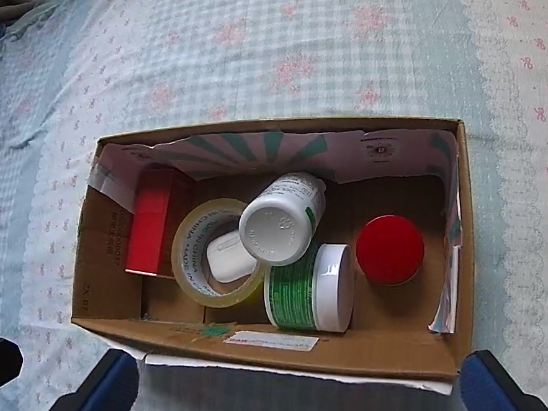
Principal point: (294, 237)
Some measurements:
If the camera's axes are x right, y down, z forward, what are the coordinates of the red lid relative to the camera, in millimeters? 69, -3, 275
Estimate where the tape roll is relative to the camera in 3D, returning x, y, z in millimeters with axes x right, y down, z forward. -79, -24, 337
